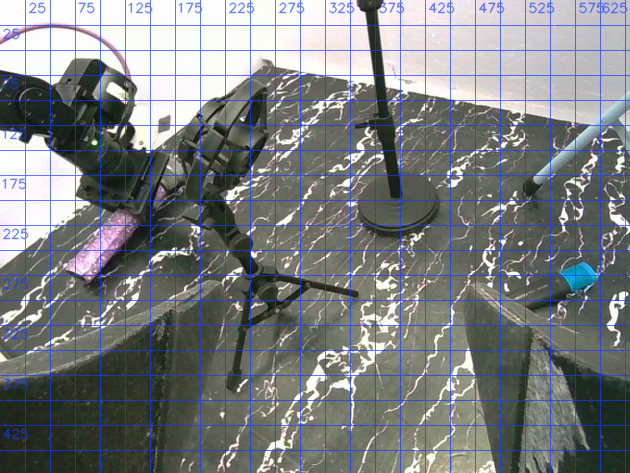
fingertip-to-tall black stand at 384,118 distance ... 36.8 centimeters
